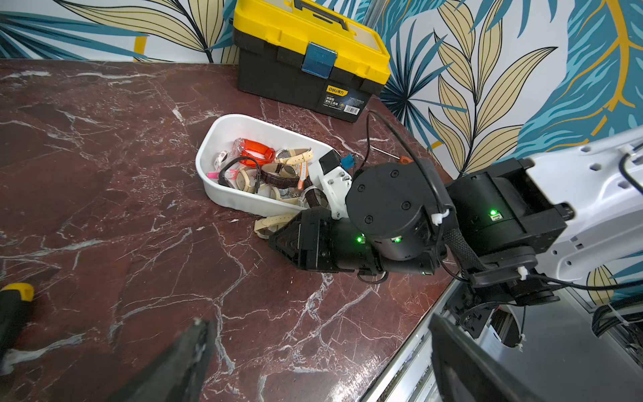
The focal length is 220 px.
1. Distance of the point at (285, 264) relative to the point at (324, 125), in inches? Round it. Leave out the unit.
15
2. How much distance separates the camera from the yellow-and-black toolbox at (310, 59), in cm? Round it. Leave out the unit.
49
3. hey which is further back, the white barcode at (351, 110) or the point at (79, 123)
white barcode at (351, 110)
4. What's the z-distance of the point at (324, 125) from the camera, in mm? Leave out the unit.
603
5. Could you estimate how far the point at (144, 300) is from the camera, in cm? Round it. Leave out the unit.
27
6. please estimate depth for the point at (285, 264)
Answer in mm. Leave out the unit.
360
